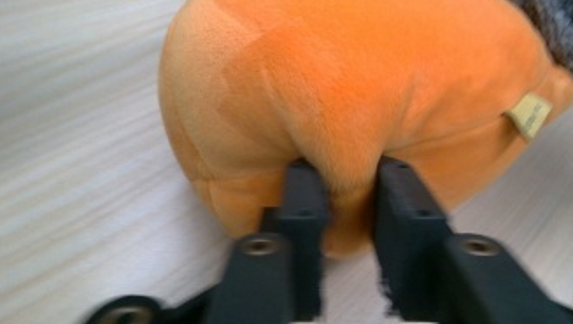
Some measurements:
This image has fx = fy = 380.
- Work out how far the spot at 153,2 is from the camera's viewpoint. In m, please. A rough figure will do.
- Looks like 0.25 metres.
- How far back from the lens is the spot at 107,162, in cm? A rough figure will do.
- 18 centimetres from the camera.
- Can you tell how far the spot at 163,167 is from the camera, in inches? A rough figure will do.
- About 7 inches from the camera.
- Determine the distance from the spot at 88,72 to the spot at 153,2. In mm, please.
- Looks like 74 millimetres.
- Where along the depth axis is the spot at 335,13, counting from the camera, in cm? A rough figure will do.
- The spot at 335,13 sits about 9 centimetres away.
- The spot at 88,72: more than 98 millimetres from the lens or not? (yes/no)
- yes
